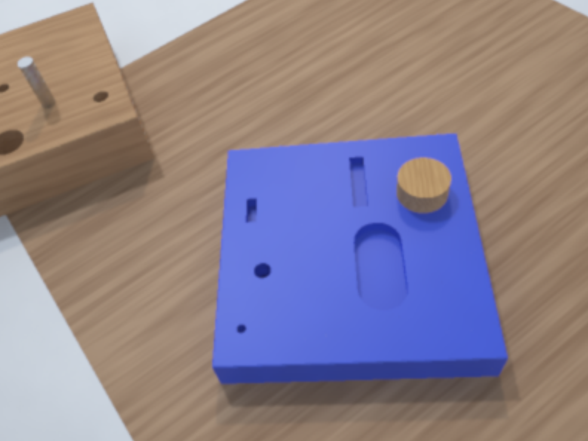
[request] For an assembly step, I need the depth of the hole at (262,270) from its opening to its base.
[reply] 1.1 cm
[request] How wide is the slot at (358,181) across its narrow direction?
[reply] 0.7 cm
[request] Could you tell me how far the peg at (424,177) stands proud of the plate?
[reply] 1.2 cm
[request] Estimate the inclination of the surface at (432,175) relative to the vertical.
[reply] 90 degrees
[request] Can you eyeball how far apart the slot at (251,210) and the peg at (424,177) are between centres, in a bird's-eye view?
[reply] 8.2 cm
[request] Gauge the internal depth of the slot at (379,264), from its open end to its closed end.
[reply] 0.6 cm
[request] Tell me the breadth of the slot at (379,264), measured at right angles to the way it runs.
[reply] 2.1 cm
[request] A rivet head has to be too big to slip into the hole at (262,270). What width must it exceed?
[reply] 0.8 cm
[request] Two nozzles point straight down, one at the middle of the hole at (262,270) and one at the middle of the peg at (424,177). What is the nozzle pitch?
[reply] 8.5 cm
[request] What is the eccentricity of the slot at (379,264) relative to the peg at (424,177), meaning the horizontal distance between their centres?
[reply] 4.5 cm
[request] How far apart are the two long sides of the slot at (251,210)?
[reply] 0.5 cm
